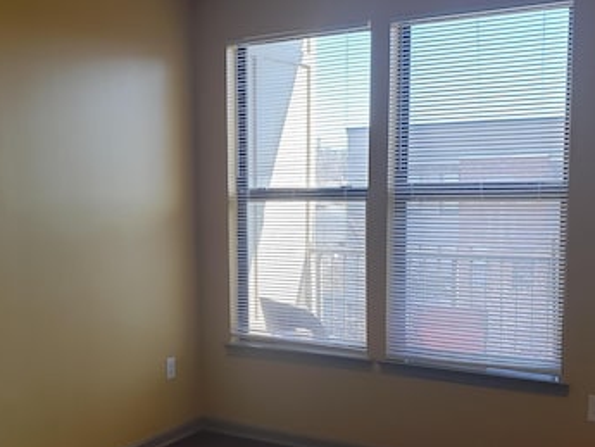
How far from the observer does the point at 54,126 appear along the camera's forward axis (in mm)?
3699

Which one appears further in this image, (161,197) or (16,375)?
(161,197)

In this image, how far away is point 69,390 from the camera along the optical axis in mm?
3806

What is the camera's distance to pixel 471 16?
12.9ft

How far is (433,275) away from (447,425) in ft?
2.43

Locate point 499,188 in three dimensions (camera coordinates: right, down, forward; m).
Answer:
(0.92, -0.15, 3.90)

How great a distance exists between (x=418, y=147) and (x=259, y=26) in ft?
3.63

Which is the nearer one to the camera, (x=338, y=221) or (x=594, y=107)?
(x=594, y=107)

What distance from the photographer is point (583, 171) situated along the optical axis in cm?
369

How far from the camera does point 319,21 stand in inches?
168

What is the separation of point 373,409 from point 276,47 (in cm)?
200

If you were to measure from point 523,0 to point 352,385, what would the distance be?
2011 millimetres

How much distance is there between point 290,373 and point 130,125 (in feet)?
5.24

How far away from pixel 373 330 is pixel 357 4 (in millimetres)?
1633

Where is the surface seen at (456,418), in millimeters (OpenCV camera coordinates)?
(770, 953, 4003)

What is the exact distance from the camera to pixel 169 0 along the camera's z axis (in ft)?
14.7

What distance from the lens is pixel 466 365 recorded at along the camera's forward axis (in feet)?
13.1

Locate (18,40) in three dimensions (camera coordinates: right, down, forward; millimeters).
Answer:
(-1227, -804, 3526)

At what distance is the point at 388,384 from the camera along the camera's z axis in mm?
4175

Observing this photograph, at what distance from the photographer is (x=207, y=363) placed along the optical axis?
4.74m
